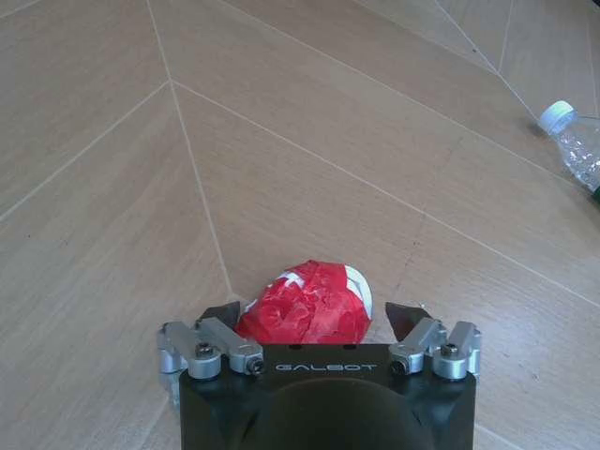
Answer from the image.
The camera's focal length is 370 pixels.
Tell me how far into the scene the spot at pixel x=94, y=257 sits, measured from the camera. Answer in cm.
22.2 centimetres
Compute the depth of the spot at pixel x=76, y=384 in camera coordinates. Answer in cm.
18.8 centimetres
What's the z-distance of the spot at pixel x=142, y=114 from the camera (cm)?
28.6 centimetres
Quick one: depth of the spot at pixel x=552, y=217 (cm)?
35.4 centimetres
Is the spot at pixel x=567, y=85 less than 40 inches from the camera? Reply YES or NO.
YES
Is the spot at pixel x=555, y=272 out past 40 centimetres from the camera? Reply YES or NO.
NO
